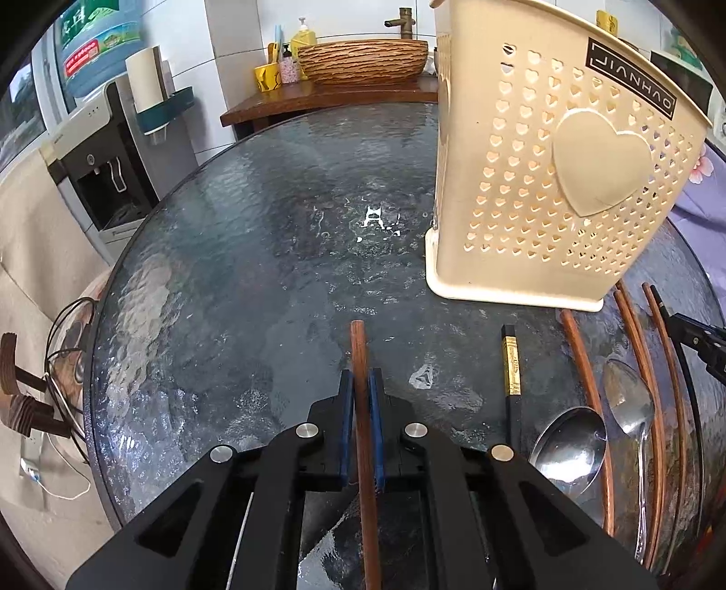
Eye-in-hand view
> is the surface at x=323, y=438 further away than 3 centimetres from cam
Yes
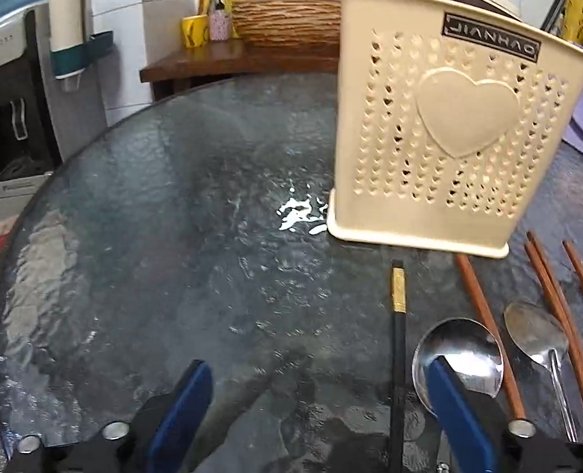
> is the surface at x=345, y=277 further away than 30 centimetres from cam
No
